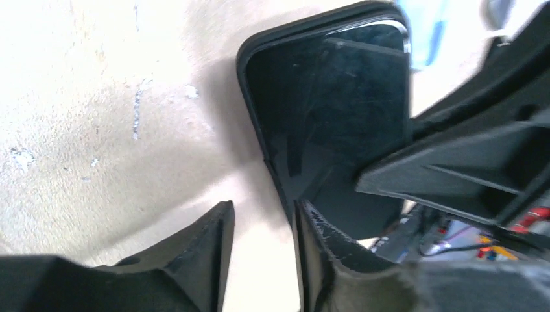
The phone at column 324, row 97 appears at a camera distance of 13 centimetres.
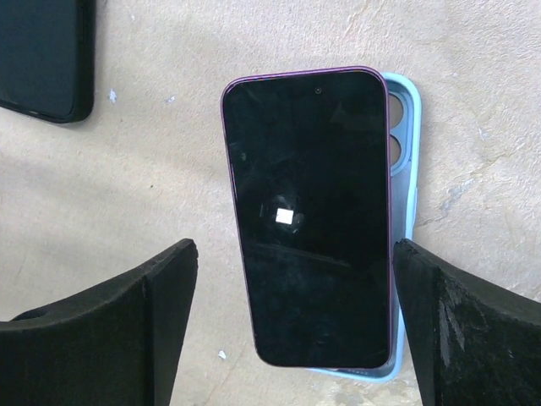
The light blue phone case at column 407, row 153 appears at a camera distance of 16 centimetres.
